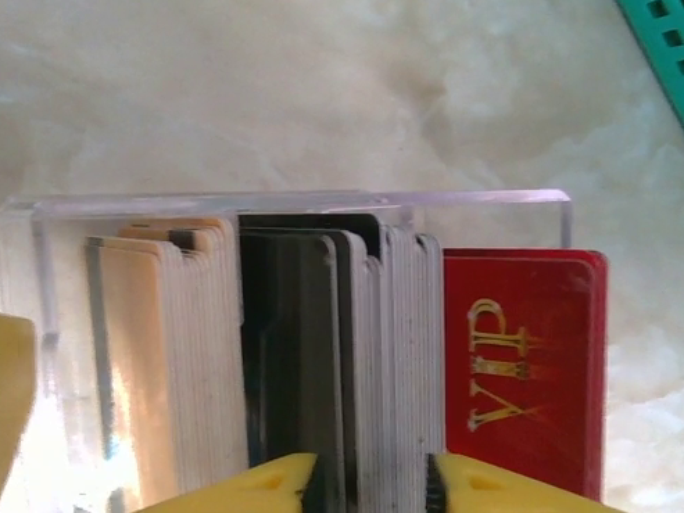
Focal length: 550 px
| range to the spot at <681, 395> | 21 cm |
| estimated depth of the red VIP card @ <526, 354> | 11 cm |
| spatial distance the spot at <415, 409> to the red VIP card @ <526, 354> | 3 cm |
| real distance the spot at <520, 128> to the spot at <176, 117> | 11 cm |
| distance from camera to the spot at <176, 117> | 15 cm |
